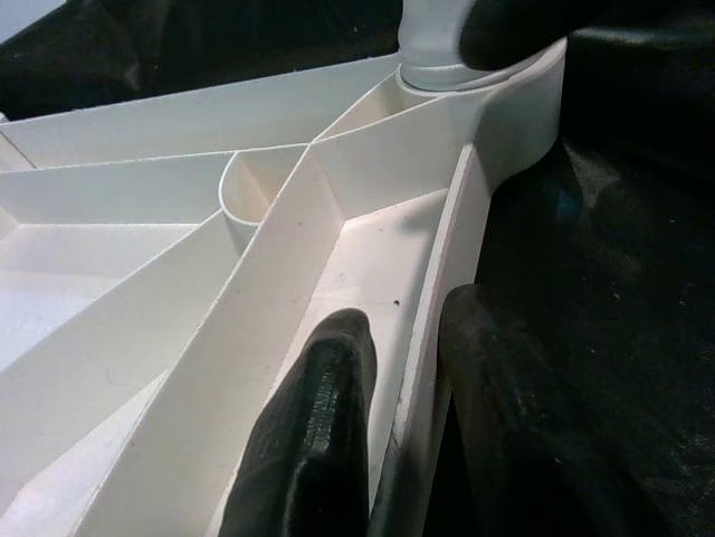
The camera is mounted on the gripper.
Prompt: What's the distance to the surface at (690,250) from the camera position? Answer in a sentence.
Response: Seen from the camera, the surface at (690,250) lies at a depth of 12.0 centimeters.

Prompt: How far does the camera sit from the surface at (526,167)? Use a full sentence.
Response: The distance between the camera and the surface at (526,167) comes out to 16.0 centimeters.

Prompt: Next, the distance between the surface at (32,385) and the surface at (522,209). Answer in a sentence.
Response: The 3D distance between the surface at (32,385) and the surface at (522,209) comes to 16.4 centimeters.

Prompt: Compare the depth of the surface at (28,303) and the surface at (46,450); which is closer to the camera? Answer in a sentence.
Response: Looking at the surface at (28,303) and the surface at (46,450), the camera sits closer to the surface at (46,450).

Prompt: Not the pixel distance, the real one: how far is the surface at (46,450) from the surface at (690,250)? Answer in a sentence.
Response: The surface at (46,450) and the surface at (690,250) are 19.9 centimeters apart.

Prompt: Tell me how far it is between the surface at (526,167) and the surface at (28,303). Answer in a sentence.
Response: distance from the surface at (526,167) to the surface at (28,303) is roughly 24.5 centimeters

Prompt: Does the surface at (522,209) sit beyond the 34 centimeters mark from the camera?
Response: Nope.

